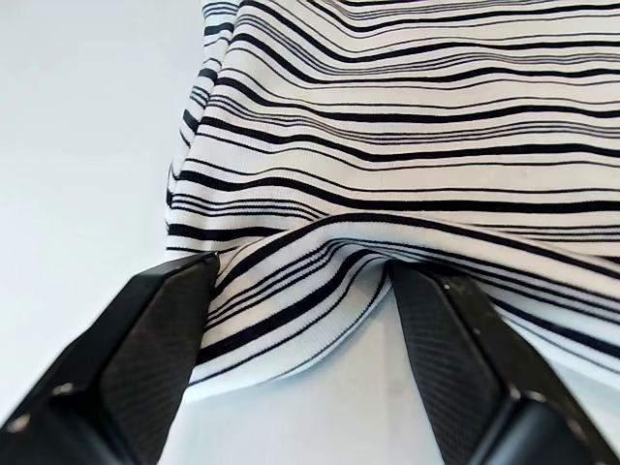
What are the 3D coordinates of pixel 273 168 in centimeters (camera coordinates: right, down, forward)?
(-1.4, -3.0, 10.8)

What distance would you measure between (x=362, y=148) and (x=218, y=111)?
2.37 inches

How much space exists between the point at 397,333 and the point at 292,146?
77mm

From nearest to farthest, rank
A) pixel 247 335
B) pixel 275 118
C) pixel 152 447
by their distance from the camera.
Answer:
pixel 152 447 → pixel 247 335 → pixel 275 118

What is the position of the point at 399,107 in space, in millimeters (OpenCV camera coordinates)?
(34, -55, 114)

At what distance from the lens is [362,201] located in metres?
0.098

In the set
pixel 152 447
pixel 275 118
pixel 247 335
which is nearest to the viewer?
pixel 152 447

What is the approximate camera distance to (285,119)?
11.8cm

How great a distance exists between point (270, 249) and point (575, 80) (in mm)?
131

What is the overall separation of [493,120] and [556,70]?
0.038 metres

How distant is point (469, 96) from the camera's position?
0.367 feet

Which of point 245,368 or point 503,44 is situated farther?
point 503,44

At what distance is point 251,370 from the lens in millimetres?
86

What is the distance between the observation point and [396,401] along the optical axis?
9.0 cm

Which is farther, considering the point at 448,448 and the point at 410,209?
the point at 410,209

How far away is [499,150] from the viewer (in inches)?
3.93

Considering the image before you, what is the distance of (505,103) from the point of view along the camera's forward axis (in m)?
0.108

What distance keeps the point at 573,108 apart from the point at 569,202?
43 millimetres

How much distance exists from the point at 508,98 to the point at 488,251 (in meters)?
0.074

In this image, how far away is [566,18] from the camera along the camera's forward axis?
121 millimetres

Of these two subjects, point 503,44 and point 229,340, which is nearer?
point 229,340

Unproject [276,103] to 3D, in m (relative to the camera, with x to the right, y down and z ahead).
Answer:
(-0.015, -0.061, 0.122)

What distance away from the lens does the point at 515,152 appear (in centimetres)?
9.8
